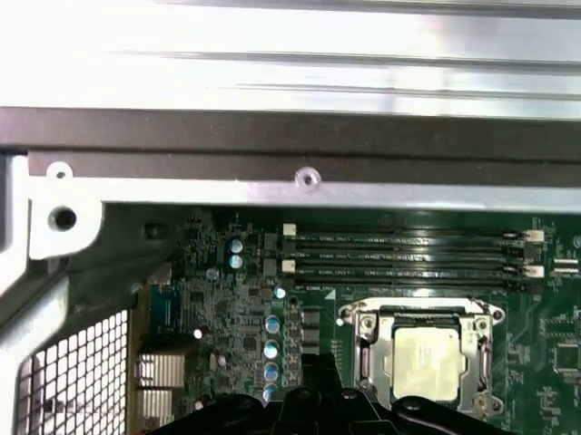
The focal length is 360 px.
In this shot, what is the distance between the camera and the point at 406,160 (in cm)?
7.2

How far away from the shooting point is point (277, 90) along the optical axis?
0.247m

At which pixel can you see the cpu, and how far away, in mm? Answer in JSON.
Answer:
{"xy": [427, 360], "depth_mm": 211}

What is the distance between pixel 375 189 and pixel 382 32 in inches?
8.71

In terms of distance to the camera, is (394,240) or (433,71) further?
(433,71)

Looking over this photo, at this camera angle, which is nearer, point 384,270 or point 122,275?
point 122,275

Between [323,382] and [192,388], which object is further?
[192,388]

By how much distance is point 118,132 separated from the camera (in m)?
0.071

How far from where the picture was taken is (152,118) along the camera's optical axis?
0.231ft

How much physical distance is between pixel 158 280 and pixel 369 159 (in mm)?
156

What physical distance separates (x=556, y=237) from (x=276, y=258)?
175mm

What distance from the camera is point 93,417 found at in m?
0.151

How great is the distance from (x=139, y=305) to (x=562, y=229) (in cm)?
25.6

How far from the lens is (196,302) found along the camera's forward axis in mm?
217

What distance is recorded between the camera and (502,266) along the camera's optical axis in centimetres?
21.8

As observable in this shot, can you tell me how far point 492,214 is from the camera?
0.220m

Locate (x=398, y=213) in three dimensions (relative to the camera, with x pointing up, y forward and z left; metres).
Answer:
(0.006, 0.220, -0.066)

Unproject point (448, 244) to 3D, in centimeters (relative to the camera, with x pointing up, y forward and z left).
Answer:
(-1.3, 21.9, -9.7)
